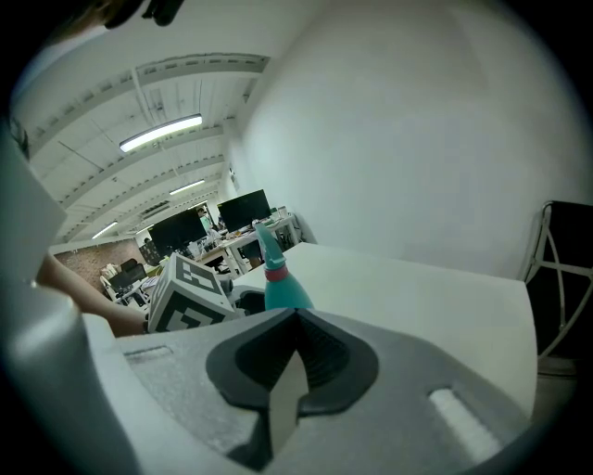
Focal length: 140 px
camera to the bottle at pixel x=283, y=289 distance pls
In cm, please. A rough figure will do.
The depth is 17 cm.
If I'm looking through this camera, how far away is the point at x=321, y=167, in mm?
About 1215 mm.
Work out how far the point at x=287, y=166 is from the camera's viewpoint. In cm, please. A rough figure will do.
Close to 157 cm.
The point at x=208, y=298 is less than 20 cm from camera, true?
Yes
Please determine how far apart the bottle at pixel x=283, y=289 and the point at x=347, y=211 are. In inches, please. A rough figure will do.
Straight line: 46 in.
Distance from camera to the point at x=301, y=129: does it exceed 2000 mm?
No
